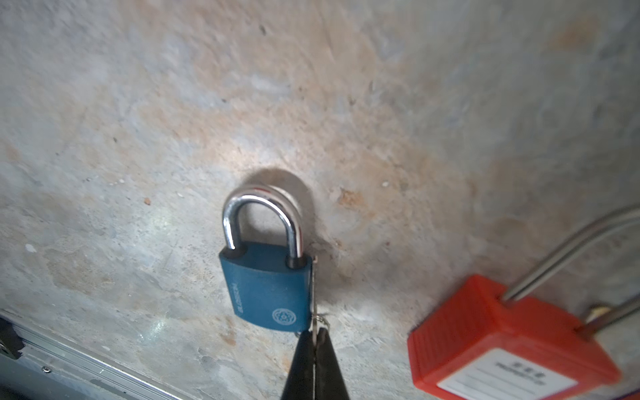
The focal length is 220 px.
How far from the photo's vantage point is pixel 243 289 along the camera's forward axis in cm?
9.1

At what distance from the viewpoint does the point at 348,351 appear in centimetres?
12.2

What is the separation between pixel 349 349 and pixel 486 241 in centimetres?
8.4

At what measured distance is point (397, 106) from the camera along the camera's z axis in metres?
0.06

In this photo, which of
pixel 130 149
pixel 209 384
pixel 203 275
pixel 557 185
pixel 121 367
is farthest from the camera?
pixel 121 367

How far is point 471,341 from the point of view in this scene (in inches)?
2.78

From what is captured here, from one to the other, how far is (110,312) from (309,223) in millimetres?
176

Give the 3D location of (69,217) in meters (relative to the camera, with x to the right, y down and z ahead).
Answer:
(-0.124, 0.000, 0.117)

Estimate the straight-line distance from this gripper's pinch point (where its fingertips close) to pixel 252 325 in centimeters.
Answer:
4.9

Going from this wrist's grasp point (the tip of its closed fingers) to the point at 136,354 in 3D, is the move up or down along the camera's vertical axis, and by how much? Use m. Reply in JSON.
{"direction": "down", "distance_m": 0.062}

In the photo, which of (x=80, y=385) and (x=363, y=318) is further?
(x=80, y=385)

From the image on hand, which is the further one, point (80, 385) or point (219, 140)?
point (80, 385)

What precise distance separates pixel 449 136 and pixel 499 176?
1.8cm

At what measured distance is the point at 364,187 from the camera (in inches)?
2.90

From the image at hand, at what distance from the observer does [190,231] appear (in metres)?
0.10

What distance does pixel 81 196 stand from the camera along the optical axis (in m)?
0.11

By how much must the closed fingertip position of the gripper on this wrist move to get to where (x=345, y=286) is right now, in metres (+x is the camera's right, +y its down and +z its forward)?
(0.017, -0.022, 0.004)

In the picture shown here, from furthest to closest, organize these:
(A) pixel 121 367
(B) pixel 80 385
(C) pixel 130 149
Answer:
(B) pixel 80 385, (A) pixel 121 367, (C) pixel 130 149

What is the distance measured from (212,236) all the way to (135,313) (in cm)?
10.9

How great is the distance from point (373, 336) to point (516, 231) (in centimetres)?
7.3

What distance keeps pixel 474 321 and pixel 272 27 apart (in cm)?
10.0

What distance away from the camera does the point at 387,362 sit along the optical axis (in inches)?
4.69

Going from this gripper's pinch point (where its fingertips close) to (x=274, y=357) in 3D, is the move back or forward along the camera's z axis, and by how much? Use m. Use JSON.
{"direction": "forward", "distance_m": 0.049}

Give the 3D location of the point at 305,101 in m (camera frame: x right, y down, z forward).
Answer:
(-0.001, -0.031, 0.065)

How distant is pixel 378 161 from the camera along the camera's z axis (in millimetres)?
69

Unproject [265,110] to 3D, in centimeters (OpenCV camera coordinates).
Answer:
(-1.3, -3.0, 6.8)

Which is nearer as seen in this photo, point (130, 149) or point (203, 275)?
point (130, 149)
